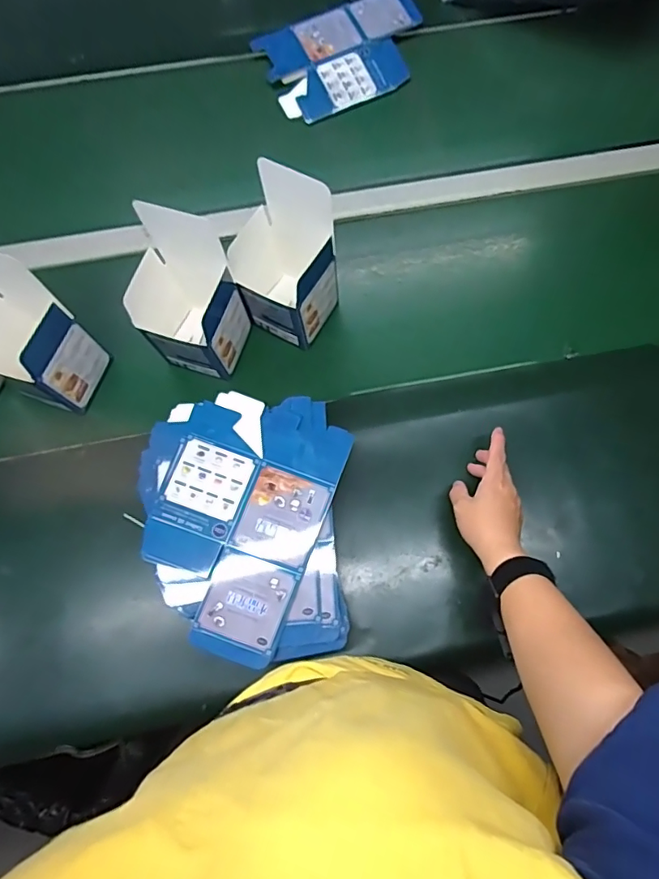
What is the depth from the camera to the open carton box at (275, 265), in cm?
57.5
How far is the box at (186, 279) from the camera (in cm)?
56.3
